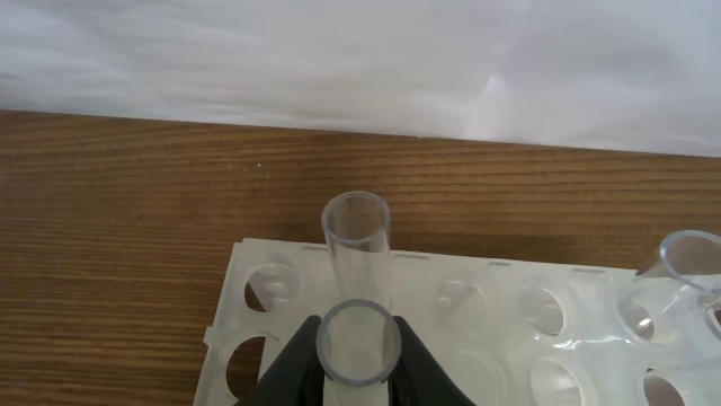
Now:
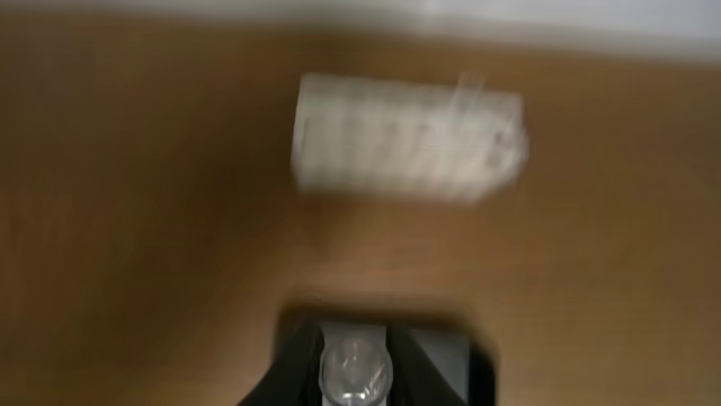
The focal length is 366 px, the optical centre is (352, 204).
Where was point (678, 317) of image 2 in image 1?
out of view
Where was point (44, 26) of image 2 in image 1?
out of view
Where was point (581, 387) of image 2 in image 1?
out of view
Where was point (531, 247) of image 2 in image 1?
out of view
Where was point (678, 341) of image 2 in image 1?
out of view
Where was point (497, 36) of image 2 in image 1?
[578, 154]
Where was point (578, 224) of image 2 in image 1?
out of view
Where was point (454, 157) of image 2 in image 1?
out of view
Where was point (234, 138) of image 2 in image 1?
[149, 337]
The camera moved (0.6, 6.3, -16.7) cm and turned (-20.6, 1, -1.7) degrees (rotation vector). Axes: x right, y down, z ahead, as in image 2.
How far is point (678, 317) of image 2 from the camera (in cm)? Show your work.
In image 1: out of view, so can't triangulate
Depth ≈ 36.4 cm
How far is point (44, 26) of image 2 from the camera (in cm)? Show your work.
In image 1: out of view, so can't triangulate
Depth ≈ 38.6 cm
